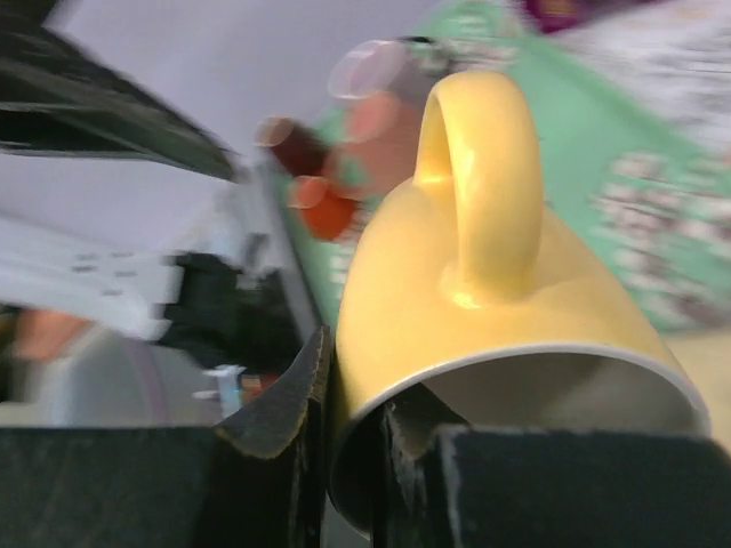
| 3D distance between pixel <339, 81> and pixel <584, 79> (cm) | 22.1 |
| pixel <165, 144> distance from lens (cm) | 12.5 |
| more distant: pixel <339, 81> or pixel <627, 280> | pixel <339, 81> |
| greater camera distance (pixel <237, 42>, pixel <77, 117>) | pixel <237, 42> |
| pixel <581, 182> range from camera (cm) | 38.8 |
